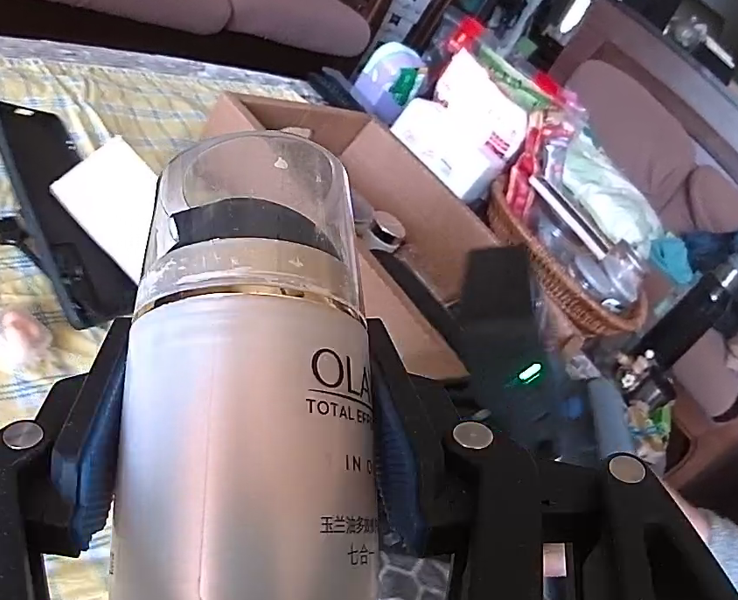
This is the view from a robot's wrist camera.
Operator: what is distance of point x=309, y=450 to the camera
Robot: 8.9 cm
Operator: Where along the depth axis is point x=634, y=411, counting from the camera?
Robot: 66.9 cm
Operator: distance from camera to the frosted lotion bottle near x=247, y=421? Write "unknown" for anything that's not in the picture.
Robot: 8.7 cm
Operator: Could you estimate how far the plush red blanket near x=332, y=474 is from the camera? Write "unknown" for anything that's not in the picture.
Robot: unknown
